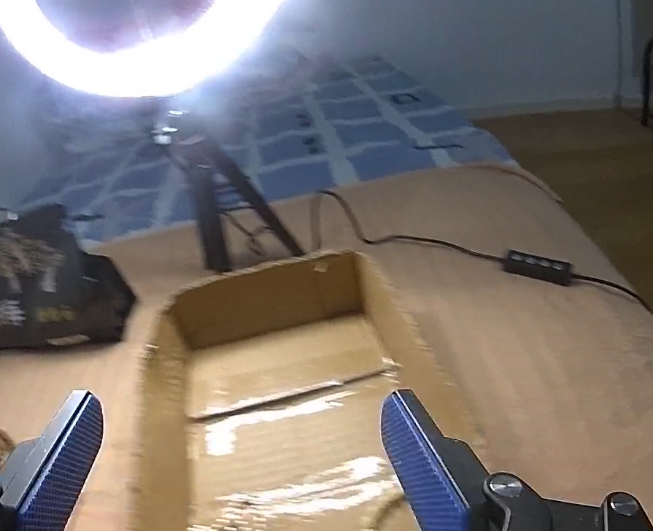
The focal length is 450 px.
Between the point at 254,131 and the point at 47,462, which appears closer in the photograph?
the point at 47,462

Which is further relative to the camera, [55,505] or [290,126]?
[290,126]

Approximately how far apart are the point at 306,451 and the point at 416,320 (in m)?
0.15

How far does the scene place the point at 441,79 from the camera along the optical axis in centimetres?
158.5

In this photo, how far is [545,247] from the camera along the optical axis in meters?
0.43

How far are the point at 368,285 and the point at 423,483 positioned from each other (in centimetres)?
26.9

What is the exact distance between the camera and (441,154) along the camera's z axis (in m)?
0.67

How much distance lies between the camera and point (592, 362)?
302 mm

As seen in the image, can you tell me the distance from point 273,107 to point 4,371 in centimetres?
85.6

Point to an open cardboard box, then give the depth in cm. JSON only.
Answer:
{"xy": [164, 448], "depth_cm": 25.6}

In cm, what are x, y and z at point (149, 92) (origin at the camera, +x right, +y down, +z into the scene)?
(-13.9, -14.3, 32.5)

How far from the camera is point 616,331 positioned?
321 mm

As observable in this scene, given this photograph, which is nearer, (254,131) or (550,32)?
(254,131)

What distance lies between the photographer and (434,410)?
0.841 ft

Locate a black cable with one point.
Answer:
(536, 262)

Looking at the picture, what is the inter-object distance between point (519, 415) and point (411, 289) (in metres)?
0.16

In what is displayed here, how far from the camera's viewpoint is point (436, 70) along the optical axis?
1.56 meters

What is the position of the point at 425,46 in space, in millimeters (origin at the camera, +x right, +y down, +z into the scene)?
(397, -802, 1504)

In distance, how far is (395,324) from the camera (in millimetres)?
314
